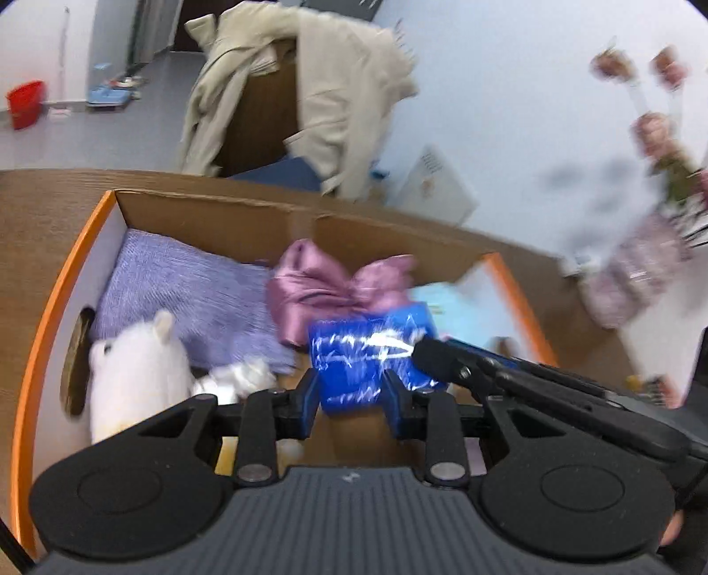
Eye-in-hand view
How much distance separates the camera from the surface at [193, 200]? 201 millimetres
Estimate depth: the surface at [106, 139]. 1416 millimetres
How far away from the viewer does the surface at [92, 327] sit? 147 millimetres
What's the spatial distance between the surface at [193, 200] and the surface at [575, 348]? 492 millimetres
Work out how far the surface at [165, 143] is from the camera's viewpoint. 1584 millimetres
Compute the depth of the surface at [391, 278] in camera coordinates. 236 millimetres
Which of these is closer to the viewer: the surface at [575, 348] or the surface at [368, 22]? the surface at [575, 348]
